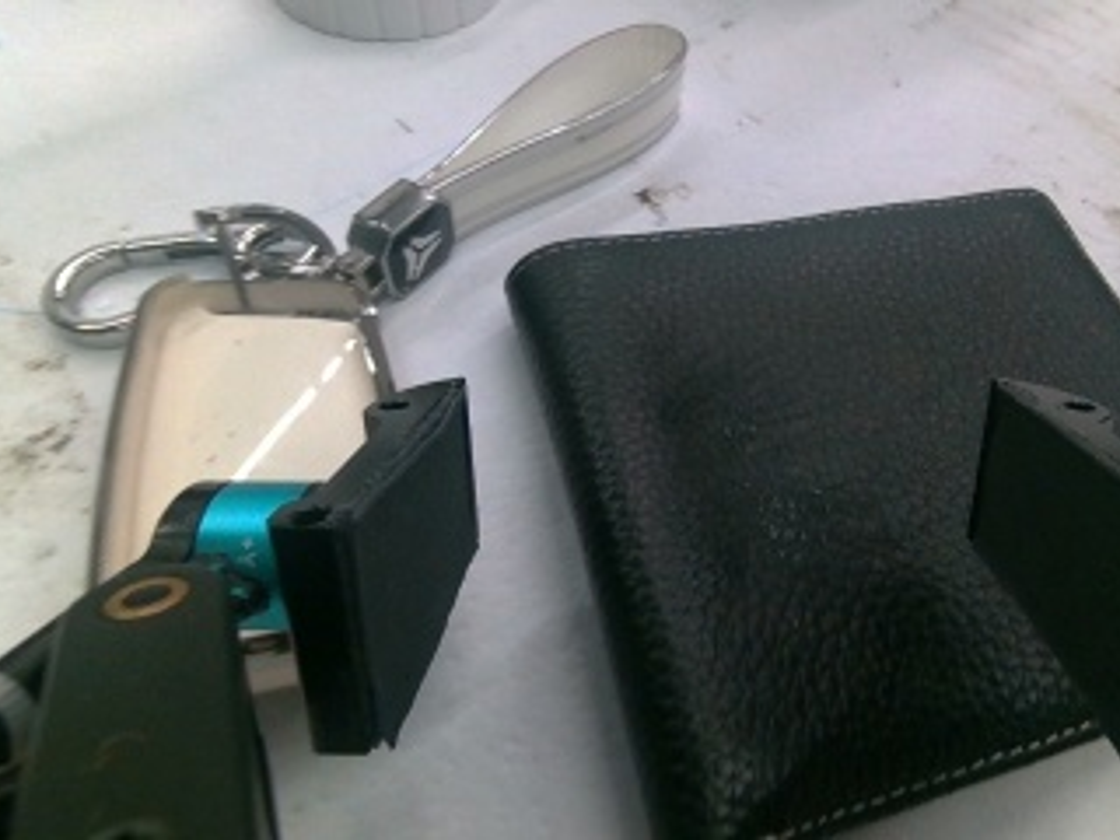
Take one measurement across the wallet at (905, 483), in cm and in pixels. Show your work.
Physical span ≈ 9.7 cm
Endpoints: (832, 214), (984, 774)
Apparent span = √((984 − 832)² + (774 − 214)²) = 580 px
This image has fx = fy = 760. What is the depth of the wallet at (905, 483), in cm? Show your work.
Depth = focal length × physical span / apparent span = 760 × 9.7 / 580 = 12.7 cm
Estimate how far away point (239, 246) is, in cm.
13.6
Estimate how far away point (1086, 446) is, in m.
0.079
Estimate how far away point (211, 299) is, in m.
0.123
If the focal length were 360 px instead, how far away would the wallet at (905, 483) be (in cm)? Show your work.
Depth = focal length × physical span / apparent span = 360 × 9.7 / 580 = 6.0 cm
